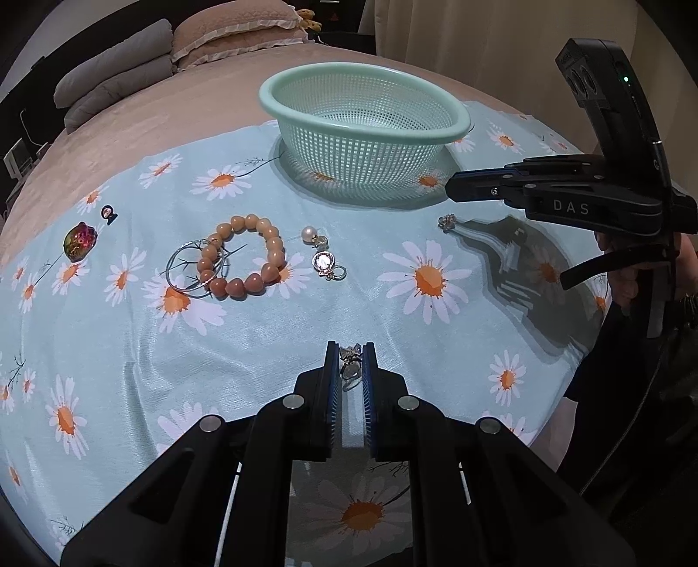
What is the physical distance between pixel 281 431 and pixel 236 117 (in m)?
0.413

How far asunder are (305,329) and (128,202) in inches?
9.77

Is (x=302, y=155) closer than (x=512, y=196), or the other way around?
(x=512, y=196)

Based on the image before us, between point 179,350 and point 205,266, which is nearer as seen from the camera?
point 179,350

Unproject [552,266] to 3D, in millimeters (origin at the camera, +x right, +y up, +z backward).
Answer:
(197, 17, -204)

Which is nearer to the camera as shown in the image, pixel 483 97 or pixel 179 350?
pixel 179 350

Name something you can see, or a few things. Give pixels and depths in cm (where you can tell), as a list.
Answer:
- small silver earring [350, 369]: 14.6 cm
- pearl earring [309, 236]: 19.2 cm
- orange bead bracelet [244, 262]
- basket [270, 103]: 17.9 cm
- iridescent brooch [79, 242]
- round pendant [325, 262]: 18.4 cm

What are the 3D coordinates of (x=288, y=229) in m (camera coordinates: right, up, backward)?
(-0.046, 0.042, -0.201)

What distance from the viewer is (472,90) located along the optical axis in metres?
0.561

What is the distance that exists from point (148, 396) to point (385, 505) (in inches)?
6.10

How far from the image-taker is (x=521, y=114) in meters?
0.499

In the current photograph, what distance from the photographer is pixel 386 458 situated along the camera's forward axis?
2.65 inches

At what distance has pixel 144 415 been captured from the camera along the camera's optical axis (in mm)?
115

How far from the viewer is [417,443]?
0.204 feet

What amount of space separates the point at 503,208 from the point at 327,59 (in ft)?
2.462

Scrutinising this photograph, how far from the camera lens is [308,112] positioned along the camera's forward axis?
288 millimetres

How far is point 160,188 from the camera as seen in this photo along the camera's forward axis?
218 mm

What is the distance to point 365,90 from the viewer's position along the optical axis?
29.0 cm
